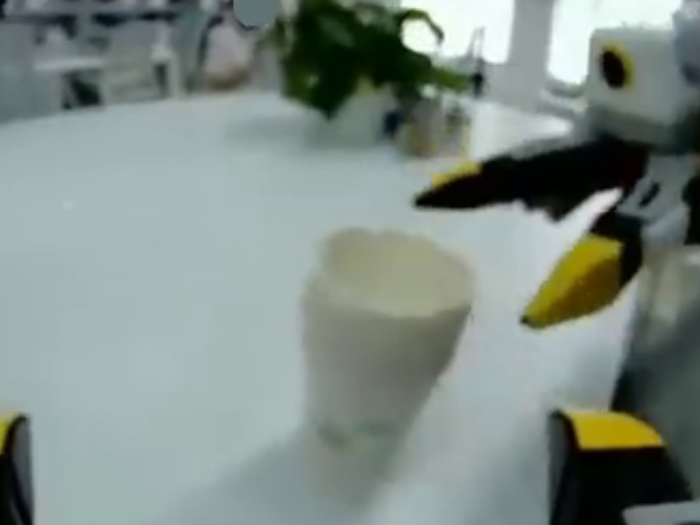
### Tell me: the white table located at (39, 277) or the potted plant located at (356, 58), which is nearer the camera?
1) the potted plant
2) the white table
2

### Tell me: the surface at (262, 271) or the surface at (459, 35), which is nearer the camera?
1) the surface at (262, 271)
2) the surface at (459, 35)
1

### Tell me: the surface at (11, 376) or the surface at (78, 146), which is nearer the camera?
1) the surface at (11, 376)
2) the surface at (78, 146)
1

